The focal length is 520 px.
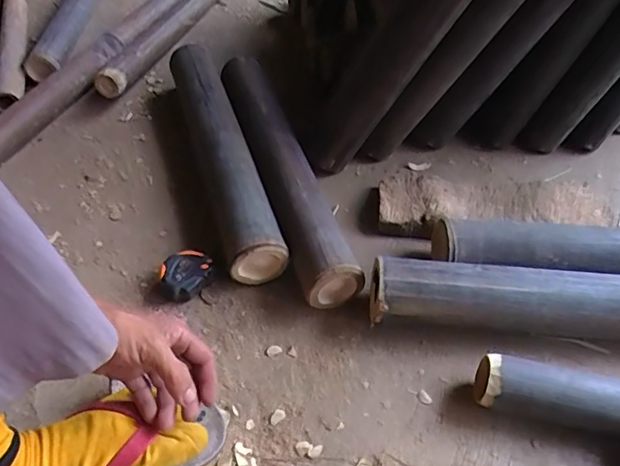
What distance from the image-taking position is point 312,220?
0.668m

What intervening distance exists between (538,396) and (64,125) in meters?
0.819

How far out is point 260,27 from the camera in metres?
1.241

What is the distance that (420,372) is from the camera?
612mm

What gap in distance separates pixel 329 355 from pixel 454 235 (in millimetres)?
216

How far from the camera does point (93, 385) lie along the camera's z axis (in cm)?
58.0

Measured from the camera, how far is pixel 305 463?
0.545 meters

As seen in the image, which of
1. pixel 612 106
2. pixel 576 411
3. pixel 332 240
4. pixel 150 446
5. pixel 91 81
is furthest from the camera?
pixel 91 81

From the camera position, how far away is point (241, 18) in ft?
4.242

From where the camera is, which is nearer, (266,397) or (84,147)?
(266,397)

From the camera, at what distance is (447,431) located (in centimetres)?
57.0

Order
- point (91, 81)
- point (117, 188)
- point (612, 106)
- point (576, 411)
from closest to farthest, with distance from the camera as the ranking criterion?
point (576, 411) → point (612, 106) → point (117, 188) → point (91, 81)

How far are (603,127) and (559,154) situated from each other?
75mm

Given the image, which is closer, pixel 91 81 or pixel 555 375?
pixel 555 375

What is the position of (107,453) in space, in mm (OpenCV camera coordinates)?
(-169, 183, 436)

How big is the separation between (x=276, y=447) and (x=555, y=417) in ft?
0.969

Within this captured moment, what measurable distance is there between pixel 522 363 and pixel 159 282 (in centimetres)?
44.2

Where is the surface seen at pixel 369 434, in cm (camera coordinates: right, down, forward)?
(6.4, 21.8, 56.6)

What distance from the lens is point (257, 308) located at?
0.673 metres

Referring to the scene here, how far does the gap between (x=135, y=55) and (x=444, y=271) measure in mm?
726

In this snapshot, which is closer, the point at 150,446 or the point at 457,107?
the point at 150,446

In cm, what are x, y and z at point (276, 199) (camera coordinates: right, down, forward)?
(-4.7, -4.6, 72.6)

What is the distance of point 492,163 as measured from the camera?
0.847 metres
